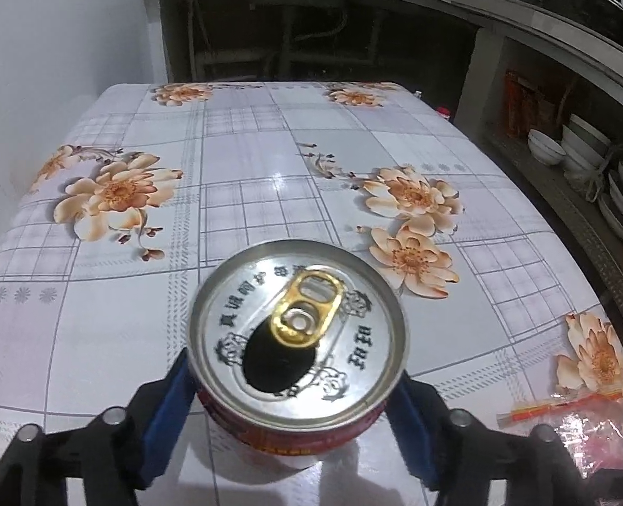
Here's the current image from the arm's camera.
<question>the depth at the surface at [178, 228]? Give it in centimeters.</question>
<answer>roughly 22.3 centimeters</answer>
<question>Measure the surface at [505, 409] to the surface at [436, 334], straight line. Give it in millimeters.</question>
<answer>roughly 69 millimeters</answer>
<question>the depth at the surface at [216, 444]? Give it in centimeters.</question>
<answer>roughly 12.8 centimeters</answer>
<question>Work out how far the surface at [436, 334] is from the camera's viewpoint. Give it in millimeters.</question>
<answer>roughly 185 millimeters</answer>
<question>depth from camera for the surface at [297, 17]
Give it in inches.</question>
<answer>roughly 38.5 inches</answer>
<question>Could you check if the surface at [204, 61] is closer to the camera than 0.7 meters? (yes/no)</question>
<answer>no</answer>
